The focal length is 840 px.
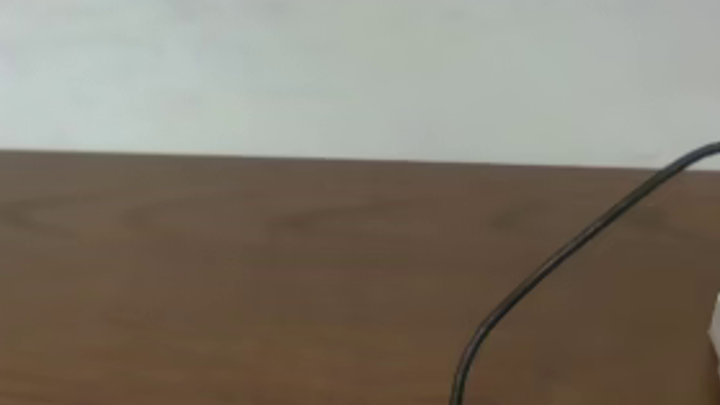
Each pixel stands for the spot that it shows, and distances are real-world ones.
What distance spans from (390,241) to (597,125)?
0.615 feet

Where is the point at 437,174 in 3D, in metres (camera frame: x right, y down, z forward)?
(0.057, -0.020, 0.612)

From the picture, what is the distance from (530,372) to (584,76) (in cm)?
26.6

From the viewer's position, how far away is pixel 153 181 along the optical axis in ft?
2.027

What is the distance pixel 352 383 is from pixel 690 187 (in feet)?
1.030

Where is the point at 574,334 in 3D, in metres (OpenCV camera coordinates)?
(0.111, 0.068, 0.425)

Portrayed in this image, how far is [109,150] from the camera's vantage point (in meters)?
0.671

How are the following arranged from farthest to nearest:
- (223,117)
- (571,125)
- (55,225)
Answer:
1. (223,117)
2. (571,125)
3. (55,225)

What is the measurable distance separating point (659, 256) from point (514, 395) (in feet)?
0.546

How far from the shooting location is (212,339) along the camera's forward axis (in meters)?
0.433

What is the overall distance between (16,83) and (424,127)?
312 mm

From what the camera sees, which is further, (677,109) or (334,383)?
(677,109)

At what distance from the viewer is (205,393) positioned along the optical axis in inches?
15.45

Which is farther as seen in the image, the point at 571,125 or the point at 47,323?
the point at 571,125

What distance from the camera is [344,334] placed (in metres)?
0.433

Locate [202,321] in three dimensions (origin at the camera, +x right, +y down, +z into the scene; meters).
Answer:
(-0.084, 0.064, 0.448)

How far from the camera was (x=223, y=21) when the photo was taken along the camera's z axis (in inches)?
24.02

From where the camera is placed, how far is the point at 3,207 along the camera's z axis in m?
0.585

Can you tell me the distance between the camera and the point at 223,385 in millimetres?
398

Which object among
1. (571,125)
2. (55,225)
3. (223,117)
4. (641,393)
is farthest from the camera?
(223,117)

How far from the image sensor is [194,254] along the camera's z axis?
518 millimetres

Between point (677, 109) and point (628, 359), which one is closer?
point (628, 359)

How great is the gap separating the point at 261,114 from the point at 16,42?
0.188m
